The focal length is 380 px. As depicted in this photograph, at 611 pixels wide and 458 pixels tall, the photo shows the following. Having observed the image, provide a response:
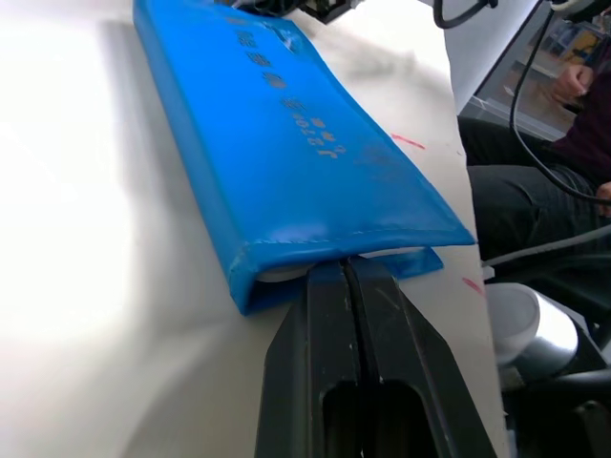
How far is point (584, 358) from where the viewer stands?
11.68 inches

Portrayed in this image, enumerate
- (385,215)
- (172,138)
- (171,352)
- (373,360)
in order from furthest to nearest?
(172,138) > (385,215) > (171,352) > (373,360)

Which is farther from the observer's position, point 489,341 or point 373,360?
point 489,341

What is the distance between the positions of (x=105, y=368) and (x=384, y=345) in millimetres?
56

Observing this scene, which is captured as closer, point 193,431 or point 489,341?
point 193,431

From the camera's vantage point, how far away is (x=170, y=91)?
129mm

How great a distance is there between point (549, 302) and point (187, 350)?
32.7cm

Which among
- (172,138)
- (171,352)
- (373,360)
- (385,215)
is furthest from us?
(172,138)

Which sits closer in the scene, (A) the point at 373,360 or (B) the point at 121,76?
(A) the point at 373,360

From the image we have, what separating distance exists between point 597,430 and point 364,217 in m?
0.22

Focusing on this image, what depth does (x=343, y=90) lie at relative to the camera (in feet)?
0.56

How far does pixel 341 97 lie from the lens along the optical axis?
163 millimetres

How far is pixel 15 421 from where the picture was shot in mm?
65

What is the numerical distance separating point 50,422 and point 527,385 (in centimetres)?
31.3

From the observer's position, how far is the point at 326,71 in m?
0.18

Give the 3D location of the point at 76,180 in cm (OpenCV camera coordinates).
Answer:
(-6.5, -1.3, 10.3)

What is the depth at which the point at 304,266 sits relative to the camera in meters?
0.09

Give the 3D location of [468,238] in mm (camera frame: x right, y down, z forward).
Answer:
(50, 3, 116)

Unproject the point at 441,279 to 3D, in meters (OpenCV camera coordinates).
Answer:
(0.046, 0.018, 0.127)

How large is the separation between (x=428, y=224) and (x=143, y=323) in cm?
8.1

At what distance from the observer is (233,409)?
0.08 metres

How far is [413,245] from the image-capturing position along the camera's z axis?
0.10 meters
